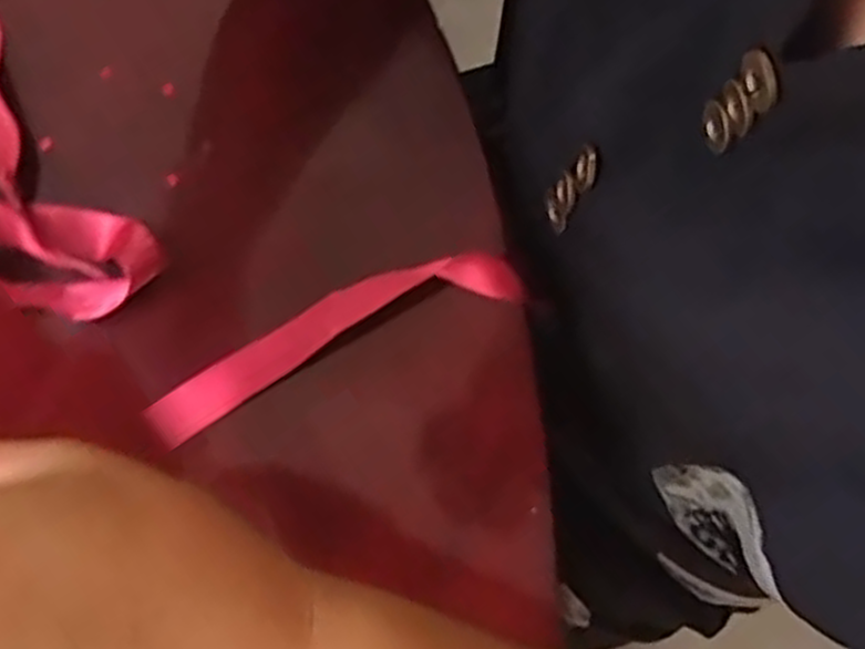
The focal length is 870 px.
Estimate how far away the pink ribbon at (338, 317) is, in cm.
35.5
